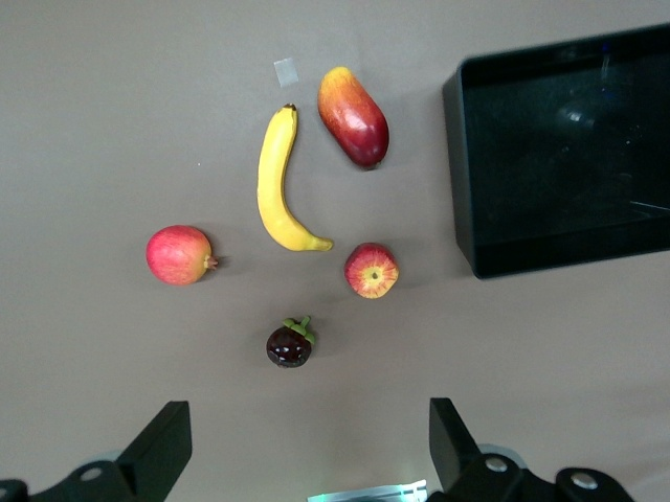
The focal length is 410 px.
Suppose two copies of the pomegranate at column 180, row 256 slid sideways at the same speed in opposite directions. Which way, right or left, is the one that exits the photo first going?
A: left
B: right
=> A
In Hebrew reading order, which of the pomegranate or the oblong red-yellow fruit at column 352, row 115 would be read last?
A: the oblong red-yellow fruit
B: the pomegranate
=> B
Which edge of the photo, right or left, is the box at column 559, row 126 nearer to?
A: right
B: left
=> A
